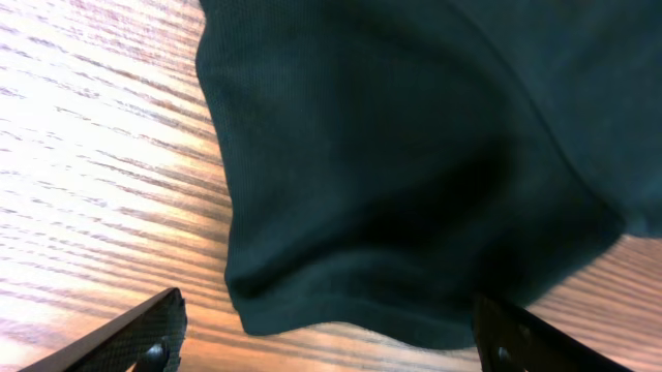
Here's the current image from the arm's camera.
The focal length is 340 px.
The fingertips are five centimetres off the table.
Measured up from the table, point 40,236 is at zero centimetres.
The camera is eleven centimetres above the table.
